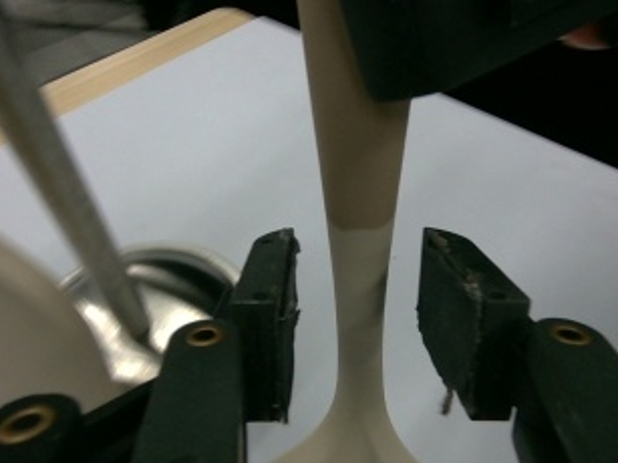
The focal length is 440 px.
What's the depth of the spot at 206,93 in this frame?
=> It's roughly 17.5 inches from the lens.
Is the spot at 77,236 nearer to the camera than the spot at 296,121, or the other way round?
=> The spot at 77,236 is nearer the lens.
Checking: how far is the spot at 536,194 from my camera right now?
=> Somewhere near 14.7 inches.
